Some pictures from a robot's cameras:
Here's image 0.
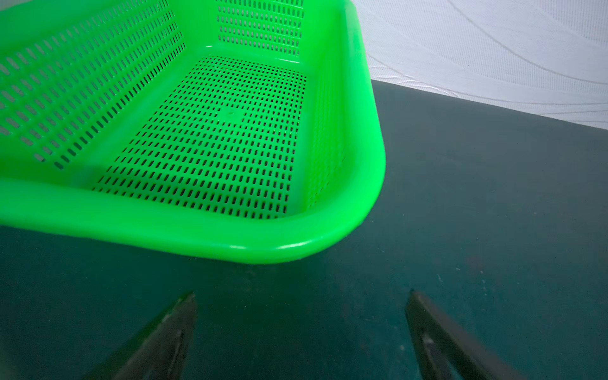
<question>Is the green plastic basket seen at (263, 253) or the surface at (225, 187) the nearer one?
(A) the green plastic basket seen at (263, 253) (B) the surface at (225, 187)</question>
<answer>(A) the green plastic basket seen at (263, 253)</answer>
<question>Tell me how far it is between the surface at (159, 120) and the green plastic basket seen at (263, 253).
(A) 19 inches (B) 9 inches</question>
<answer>(B) 9 inches</answer>
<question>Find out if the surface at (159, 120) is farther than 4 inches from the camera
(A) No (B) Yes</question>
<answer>(B) Yes</answer>
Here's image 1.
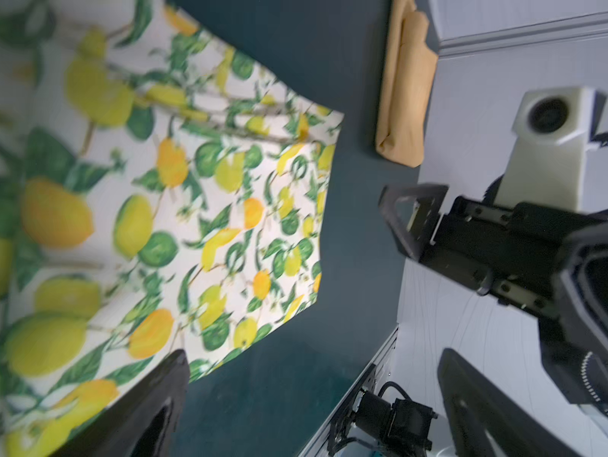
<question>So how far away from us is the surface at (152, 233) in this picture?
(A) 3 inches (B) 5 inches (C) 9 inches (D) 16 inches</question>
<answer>(B) 5 inches</answer>
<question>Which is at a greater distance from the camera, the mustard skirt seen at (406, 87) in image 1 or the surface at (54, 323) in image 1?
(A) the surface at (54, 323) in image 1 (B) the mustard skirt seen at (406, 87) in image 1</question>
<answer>(B) the mustard skirt seen at (406, 87) in image 1</answer>
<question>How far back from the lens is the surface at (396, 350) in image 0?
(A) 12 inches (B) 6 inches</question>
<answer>(B) 6 inches</answer>
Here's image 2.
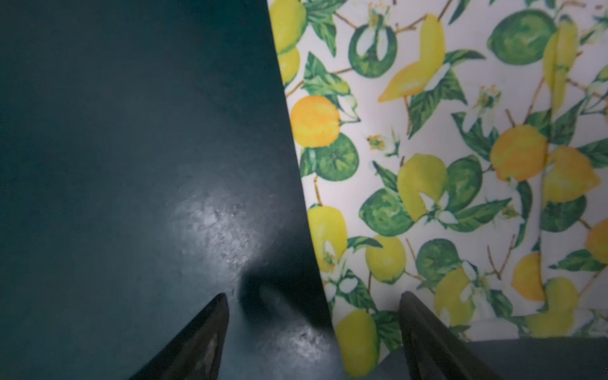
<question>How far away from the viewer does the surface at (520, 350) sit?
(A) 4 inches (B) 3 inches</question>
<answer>(A) 4 inches</answer>
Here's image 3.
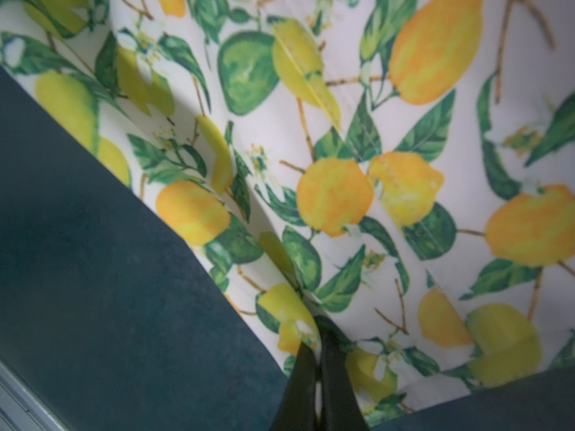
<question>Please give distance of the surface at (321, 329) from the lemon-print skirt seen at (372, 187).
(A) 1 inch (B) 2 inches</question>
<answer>(B) 2 inches</answer>
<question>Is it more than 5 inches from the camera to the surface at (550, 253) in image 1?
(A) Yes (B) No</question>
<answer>(A) Yes</answer>
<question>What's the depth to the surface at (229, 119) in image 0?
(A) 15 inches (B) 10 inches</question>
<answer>(B) 10 inches</answer>
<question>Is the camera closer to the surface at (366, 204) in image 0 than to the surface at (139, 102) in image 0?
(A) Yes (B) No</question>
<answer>(A) Yes</answer>
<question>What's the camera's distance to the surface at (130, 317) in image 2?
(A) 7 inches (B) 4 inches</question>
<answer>(B) 4 inches</answer>
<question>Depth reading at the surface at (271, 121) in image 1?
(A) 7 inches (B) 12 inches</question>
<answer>(A) 7 inches</answer>
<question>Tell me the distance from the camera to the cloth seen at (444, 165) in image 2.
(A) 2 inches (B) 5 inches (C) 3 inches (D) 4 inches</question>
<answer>(D) 4 inches</answer>
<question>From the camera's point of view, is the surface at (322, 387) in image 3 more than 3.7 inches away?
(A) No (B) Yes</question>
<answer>(A) No</answer>
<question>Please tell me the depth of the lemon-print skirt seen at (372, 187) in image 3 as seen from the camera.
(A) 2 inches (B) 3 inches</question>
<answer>(B) 3 inches</answer>
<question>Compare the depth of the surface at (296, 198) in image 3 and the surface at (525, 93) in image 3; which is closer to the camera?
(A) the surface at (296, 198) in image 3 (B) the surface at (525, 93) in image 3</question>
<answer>(B) the surface at (525, 93) in image 3</answer>
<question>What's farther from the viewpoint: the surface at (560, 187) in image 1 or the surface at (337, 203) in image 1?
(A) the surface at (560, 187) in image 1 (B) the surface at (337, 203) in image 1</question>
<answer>(B) the surface at (337, 203) in image 1</answer>
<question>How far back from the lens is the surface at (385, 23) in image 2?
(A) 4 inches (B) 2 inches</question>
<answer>(A) 4 inches</answer>
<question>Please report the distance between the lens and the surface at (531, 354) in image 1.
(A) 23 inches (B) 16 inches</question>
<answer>(A) 23 inches</answer>
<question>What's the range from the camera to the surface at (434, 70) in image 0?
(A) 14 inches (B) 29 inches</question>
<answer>(A) 14 inches</answer>
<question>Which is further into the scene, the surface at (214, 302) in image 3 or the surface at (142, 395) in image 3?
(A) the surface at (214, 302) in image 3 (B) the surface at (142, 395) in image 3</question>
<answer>(B) the surface at (142, 395) in image 3</answer>
